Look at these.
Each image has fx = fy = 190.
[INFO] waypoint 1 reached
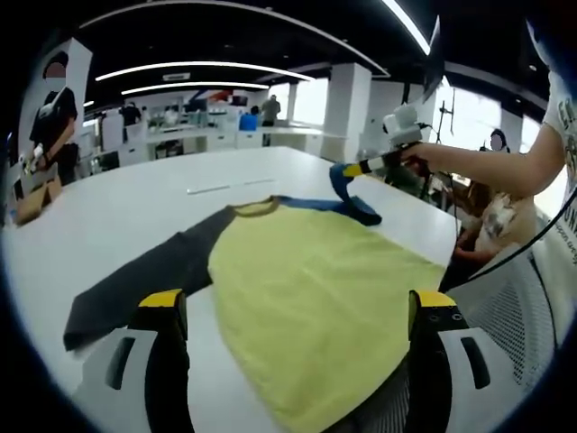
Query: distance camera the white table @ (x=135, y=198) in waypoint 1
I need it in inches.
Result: About 17.0 inches.
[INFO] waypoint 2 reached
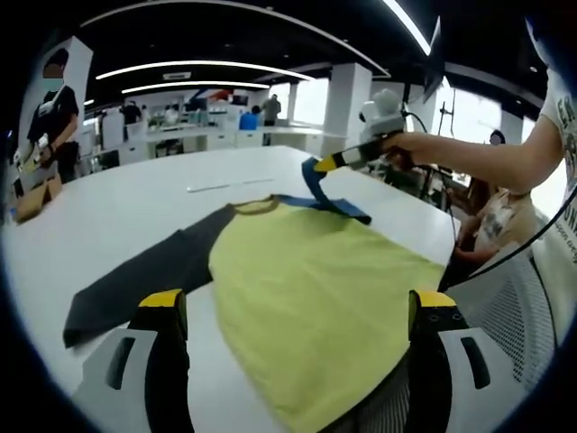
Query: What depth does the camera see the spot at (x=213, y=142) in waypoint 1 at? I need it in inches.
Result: About 83.6 inches.
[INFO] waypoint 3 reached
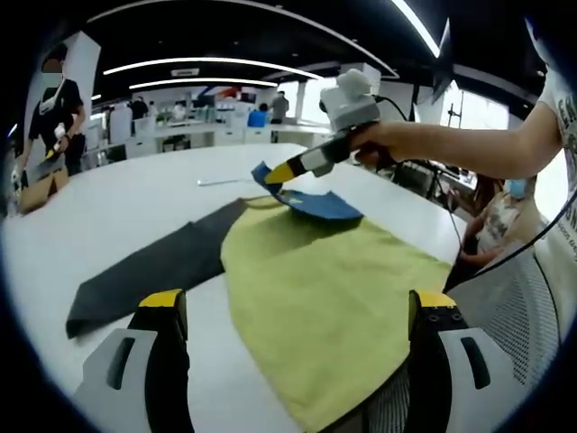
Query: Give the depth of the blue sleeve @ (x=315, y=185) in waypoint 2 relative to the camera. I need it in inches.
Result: About 15.1 inches.
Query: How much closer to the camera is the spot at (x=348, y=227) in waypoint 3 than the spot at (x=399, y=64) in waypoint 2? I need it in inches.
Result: 91.6 inches.
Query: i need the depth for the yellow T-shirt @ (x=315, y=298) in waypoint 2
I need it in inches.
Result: About 9.7 inches.
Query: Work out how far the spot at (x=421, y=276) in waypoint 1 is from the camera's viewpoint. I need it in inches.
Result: About 11.3 inches.
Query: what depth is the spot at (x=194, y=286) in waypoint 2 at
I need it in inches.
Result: About 9.0 inches.
